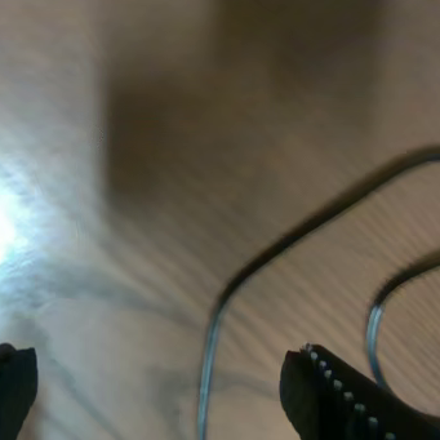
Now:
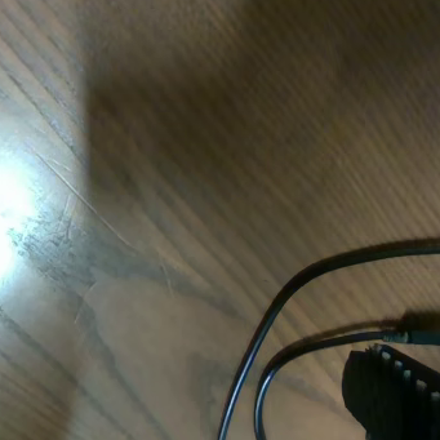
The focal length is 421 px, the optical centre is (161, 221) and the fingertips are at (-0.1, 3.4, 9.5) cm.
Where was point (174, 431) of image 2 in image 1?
out of view
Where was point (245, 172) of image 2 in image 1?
[180, 181]
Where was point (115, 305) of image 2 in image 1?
[67, 324]
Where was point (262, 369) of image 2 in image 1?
[224, 376]
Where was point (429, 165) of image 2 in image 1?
[361, 158]
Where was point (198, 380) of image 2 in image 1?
[160, 391]
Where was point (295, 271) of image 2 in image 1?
[236, 270]
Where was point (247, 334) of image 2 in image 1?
[200, 340]
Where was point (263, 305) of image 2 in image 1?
[209, 307]
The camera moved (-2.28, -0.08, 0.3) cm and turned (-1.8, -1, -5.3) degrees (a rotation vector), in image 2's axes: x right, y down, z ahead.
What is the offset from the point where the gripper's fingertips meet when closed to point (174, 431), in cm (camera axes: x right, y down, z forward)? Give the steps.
Match in image 1: out of view, so can't triangulate
Estimated depth ≈ 21.8 cm
Right of the camera = (x - centre x) × depth / focal length = (174 - 161) × 21.8 / 421 = 0.7 cm
Down from the camera = (y - centre y) × depth / focal length = (431 - 221) × 21.8 / 421 = 10.9 cm
From the fingertips = (right, down, depth) - fingertips = (0.7, 10.9, 21.8) - (-0.1, 3.4, 9.5) = (0.8, 7.5, 12.3) cm
Would closing now pinch that exact spot? no
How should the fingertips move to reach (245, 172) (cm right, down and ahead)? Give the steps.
Match in image 1: (180, 181)
Lens distortion: small
Without the rotation = (180, 181) rotated by (1.8, 1, 5.3) degrees = (192, 170)
Parallax in x = 192 - 245 = -53 px
Pixels from centre = 192 - 161 = 31 px
Depth = (focal length × move right - pixels from centre × move ahead) / parallax = (421 × (-2.28) - 31 × 0.3) / (-53) = (-959.88 - 9.3) / (-53) = -969.18 / (-53) = 18.3 cm
Right of the camera = (x - centre x) × depth / focal length = (245 - 161) × 18.3 / 421 = 3.7 cm
Down from the camera = (y - centre y) × depth / focal length = (172 - 221) × 18.3 / 421 = -2.1 cm
From the fingertips = (right, down, depth) - fingertips = (3.7, -2.1, 18.3) - (-0.1, 3.4, 9.5) = (3.8, -5.5, 8.8) cm
Would closing now pinch that exact spot? no
